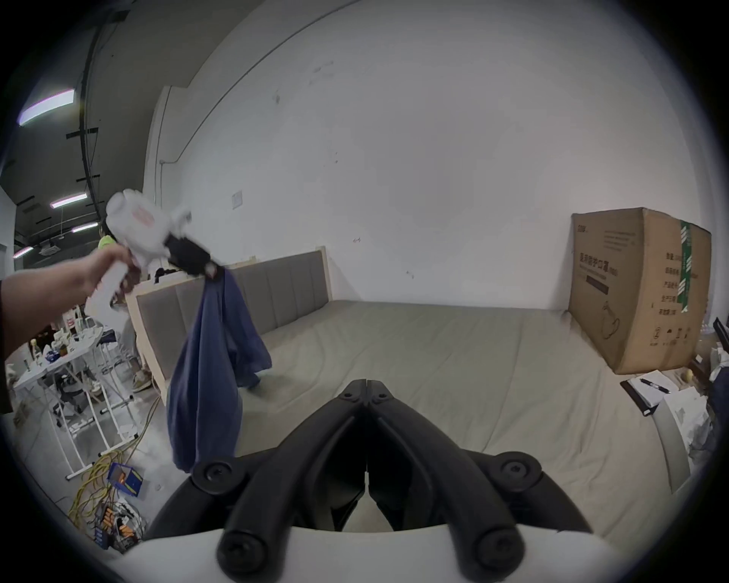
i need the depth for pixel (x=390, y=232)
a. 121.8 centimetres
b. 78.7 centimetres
a.
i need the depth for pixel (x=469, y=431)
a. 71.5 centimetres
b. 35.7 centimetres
b.
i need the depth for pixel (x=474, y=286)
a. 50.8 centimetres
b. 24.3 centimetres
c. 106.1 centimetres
c.
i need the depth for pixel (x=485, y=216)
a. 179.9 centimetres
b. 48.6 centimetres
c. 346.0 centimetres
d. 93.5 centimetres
d.
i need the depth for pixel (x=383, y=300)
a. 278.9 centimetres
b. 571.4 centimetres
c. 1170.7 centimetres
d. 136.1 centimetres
d.
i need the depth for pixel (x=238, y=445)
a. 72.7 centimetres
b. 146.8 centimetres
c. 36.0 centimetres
c.
